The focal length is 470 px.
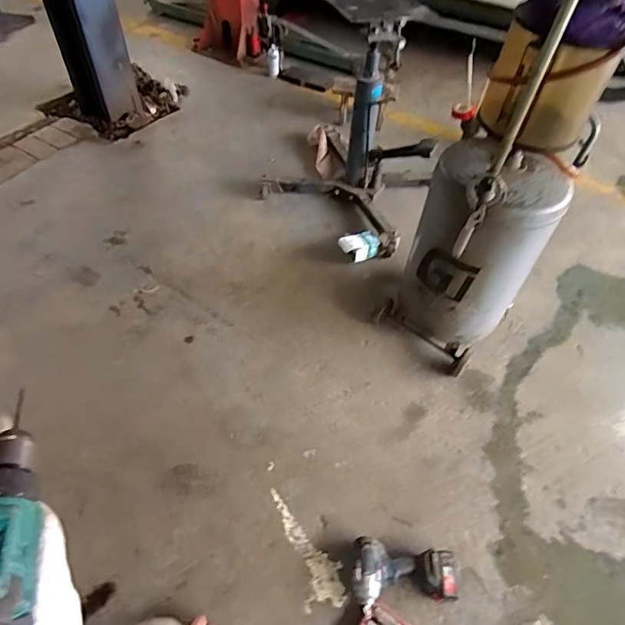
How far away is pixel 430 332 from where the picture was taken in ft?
5.48

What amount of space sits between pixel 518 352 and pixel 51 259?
1912 millimetres

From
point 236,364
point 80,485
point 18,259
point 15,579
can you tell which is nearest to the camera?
point 15,579

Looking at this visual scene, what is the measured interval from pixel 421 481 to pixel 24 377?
1.33m

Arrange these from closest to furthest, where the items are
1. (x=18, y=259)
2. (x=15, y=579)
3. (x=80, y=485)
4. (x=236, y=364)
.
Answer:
(x=15, y=579), (x=80, y=485), (x=236, y=364), (x=18, y=259)

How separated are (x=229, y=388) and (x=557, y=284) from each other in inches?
56.46

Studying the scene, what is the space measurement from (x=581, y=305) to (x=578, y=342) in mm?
223

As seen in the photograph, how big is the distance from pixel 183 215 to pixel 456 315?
52.58 inches

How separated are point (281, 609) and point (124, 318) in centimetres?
112.0

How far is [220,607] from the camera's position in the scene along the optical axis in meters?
1.24

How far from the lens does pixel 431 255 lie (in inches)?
56.79

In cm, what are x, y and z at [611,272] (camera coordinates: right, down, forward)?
(130.0, -17.2, 206.1)

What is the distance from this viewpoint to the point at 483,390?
1.66m

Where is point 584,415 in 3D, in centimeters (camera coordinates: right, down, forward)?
(92.6, 34.9, 161.3)

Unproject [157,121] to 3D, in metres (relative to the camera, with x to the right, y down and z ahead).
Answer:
(-0.858, -1.058, 2.630)

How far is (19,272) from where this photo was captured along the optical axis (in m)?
1.96

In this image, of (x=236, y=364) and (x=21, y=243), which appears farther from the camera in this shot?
(x=21, y=243)

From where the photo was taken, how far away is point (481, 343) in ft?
5.84

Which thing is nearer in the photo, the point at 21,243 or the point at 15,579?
the point at 15,579

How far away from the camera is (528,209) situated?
1.22m

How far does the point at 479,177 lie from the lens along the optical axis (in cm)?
117.8

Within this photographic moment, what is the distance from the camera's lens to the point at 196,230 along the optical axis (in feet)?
6.88

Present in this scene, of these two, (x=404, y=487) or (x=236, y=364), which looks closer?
(x=404, y=487)
